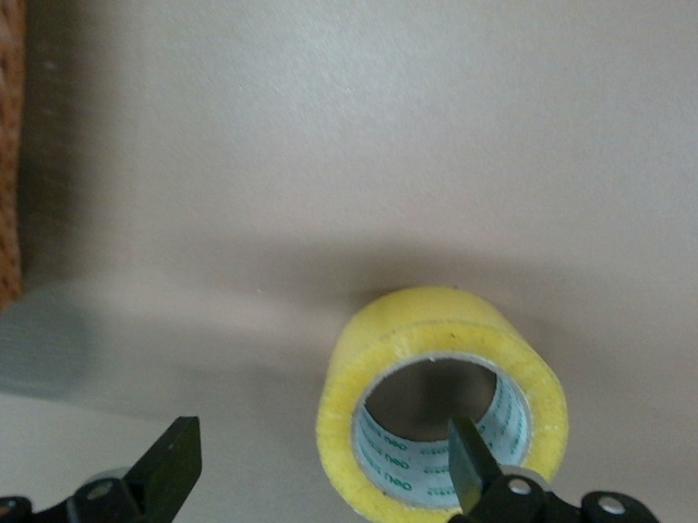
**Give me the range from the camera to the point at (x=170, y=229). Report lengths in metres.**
0.212

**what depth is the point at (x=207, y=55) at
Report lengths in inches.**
7.6

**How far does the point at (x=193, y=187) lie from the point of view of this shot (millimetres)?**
208

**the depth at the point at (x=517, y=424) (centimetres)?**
19.7

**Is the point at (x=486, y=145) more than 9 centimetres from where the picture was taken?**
Yes.

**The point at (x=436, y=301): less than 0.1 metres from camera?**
No.

